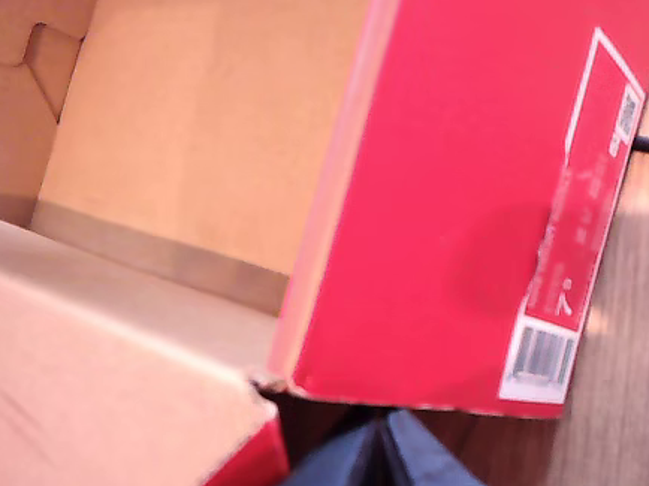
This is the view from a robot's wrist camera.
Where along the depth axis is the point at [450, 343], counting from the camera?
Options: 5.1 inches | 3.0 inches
5.1 inches
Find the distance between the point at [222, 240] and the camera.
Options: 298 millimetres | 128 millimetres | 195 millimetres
298 millimetres
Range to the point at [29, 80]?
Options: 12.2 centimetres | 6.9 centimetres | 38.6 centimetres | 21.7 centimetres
38.6 centimetres
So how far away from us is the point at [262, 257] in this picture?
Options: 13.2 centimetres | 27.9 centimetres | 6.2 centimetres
27.9 centimetres
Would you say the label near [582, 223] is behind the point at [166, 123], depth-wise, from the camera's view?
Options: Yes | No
No
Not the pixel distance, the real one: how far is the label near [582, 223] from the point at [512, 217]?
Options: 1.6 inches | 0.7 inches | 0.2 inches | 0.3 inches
1.6 inches
